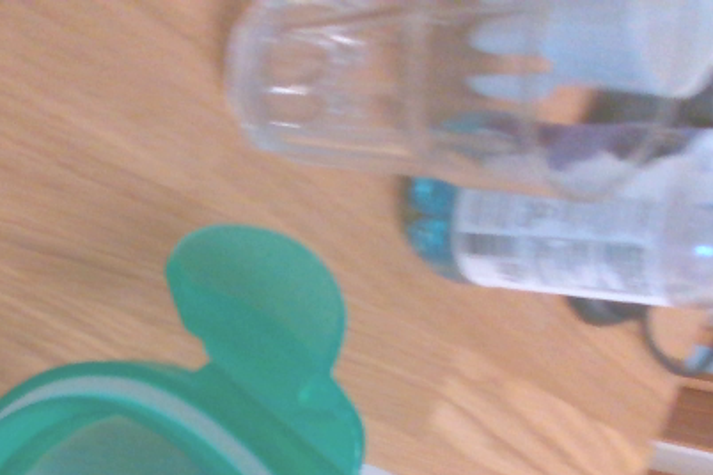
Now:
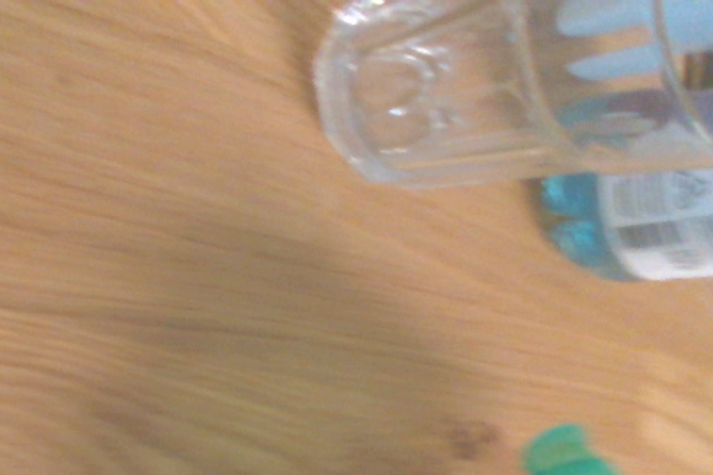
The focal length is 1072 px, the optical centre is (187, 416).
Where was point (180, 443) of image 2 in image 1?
out of view
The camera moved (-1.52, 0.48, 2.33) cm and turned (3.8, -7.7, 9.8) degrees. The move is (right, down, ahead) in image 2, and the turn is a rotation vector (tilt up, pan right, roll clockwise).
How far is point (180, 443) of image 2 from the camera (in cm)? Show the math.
Same point in image 1: out of view, so can't triangulate
Depth ≈ 35.3 cm
